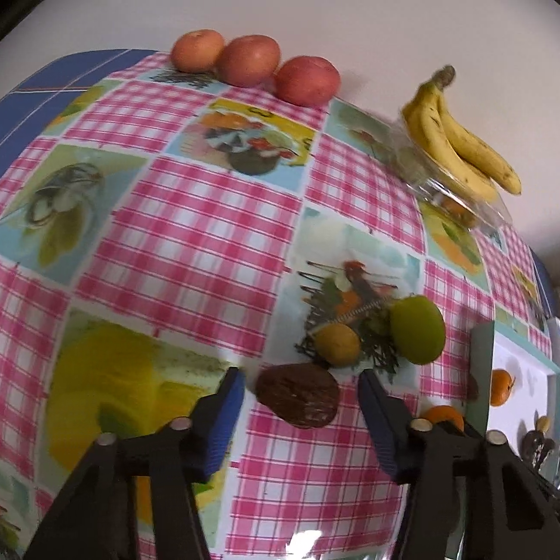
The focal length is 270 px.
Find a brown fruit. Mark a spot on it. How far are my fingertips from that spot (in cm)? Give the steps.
Where the fingertips would meet: at (297, 372), depth ≈ 13.1 cm
Brown fruit: at (298, 402), depth ≈ 12.4 cm
Ahead = object depth - fingertip depth = 12.4 - 13.1 = -0.7 cm
Right of the fingertips ≈ 0.1 cm
Down from the fingertips ≈ 1.4 cm
Total distance = √(ahead² + right² + down²) = √((-0.7)² + 0.1² + 1.4²) = 1.6 cm
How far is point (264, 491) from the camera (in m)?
0.121
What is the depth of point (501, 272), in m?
0.294
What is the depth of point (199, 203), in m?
0.164
